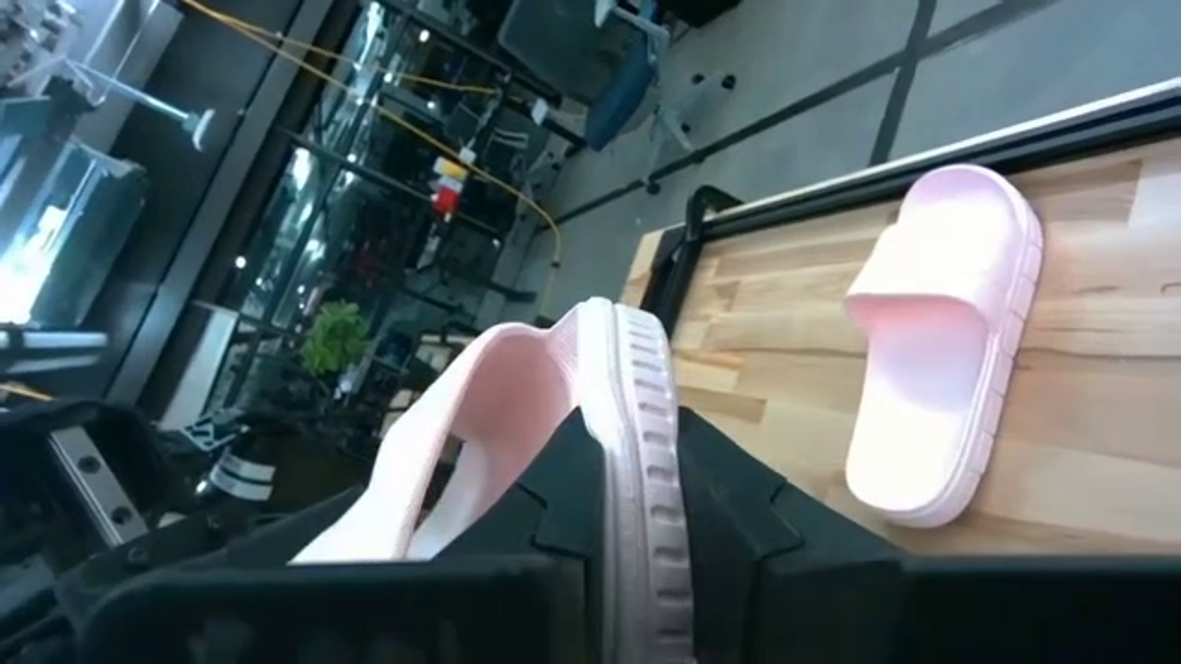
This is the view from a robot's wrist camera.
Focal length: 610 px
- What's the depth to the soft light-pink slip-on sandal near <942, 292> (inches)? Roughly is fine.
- 14 inches from the camera.
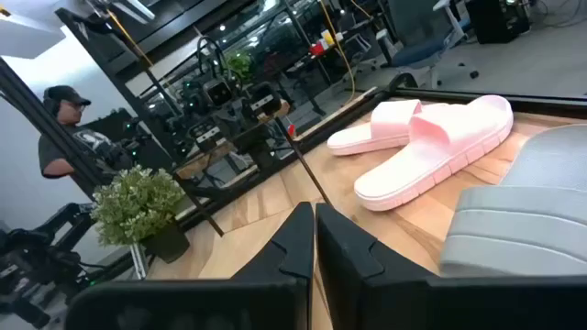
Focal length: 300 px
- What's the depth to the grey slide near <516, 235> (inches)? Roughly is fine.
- 8 inches from the camera.
